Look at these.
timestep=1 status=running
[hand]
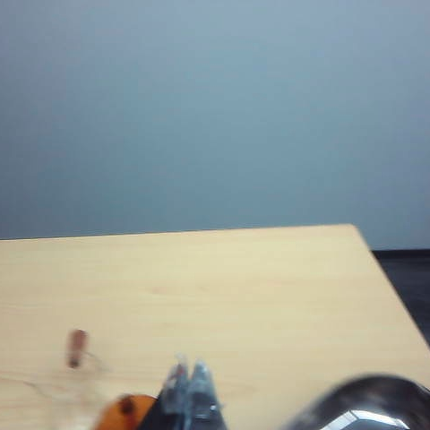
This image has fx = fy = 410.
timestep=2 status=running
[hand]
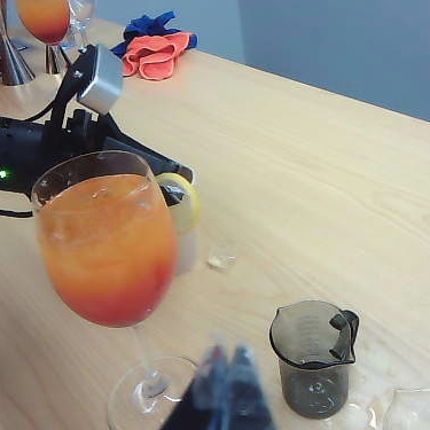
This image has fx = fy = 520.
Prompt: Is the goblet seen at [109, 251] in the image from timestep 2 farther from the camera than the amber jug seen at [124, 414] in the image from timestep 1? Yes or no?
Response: no

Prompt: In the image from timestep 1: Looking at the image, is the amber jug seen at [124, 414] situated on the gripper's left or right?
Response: left

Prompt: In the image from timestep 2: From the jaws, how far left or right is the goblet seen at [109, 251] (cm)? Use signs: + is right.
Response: -8.5

